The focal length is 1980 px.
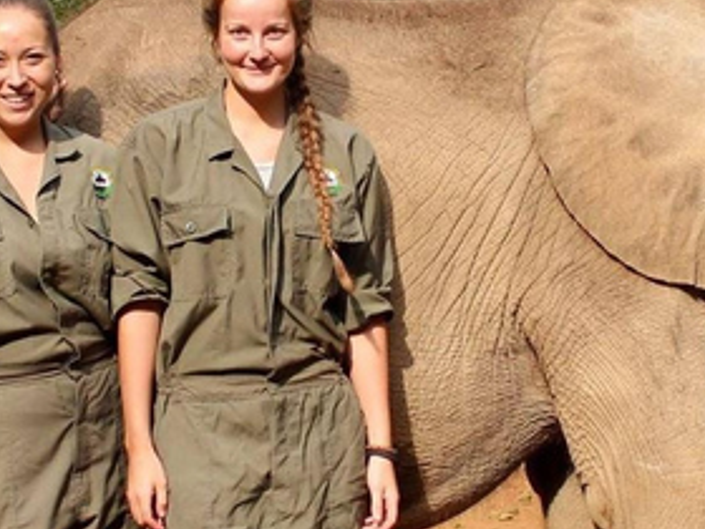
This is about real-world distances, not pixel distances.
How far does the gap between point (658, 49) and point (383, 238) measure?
1.14 meters

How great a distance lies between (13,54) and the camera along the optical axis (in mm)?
5144

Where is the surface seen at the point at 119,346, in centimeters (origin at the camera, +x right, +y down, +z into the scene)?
(-61, 21, 519)

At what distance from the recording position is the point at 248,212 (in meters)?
5.14

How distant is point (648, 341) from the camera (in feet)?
18.6

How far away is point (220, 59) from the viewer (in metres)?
5.28

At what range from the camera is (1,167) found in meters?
5.25

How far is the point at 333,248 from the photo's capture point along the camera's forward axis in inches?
204

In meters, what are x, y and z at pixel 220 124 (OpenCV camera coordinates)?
(-0.35, -0.37, 5.22)

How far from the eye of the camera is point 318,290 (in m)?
5.19

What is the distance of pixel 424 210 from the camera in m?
5.82

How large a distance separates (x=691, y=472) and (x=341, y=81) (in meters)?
1.53

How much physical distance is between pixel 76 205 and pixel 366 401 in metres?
0.93

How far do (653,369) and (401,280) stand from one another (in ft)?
2.56

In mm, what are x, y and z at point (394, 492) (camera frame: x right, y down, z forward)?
(111, 610, 5268)

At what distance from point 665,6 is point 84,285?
203 centimetres

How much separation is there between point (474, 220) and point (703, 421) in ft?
2.93

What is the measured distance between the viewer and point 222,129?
17.1 ft
